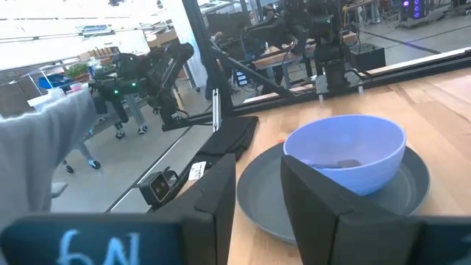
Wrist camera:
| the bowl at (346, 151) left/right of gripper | right |
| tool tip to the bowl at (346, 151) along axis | 25.2 centimetres |
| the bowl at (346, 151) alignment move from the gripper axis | right by 16.4 centimetres, then down by 10.8 centimetres |
